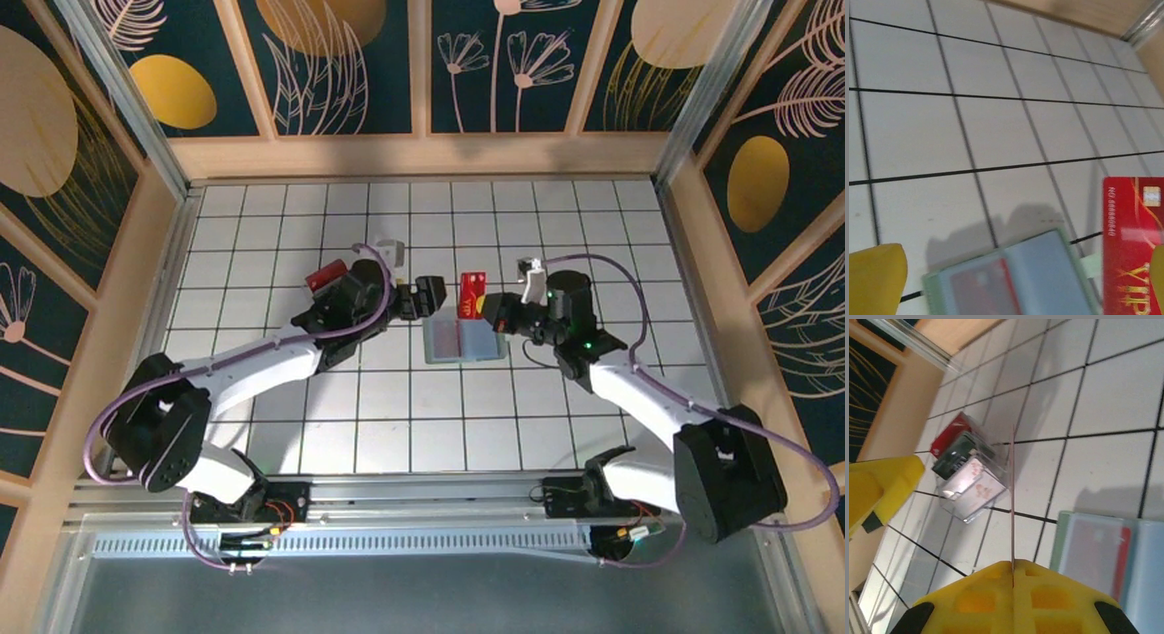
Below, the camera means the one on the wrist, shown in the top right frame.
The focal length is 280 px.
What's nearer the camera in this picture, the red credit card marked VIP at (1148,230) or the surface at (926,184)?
The red credit card marked VIP at (1148,230)
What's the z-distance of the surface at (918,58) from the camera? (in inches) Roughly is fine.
13 inches
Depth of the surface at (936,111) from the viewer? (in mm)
315 millimetres
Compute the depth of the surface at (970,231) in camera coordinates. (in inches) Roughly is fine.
11 inches
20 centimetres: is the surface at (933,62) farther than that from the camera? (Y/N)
Y
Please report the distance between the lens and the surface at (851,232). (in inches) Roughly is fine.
9 inches
